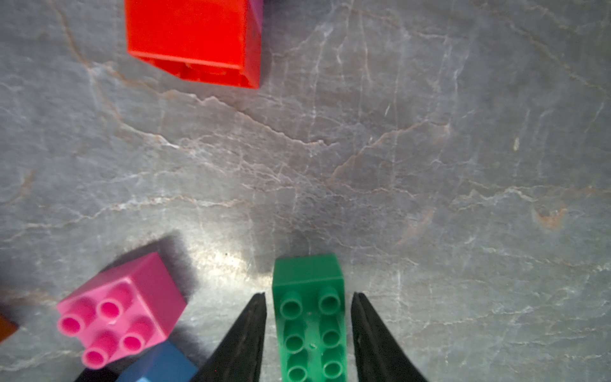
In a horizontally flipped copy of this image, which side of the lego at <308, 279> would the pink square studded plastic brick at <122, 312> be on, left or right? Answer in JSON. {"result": "right"}
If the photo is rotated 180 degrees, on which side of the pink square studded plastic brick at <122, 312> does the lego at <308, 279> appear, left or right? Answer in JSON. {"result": "left"}
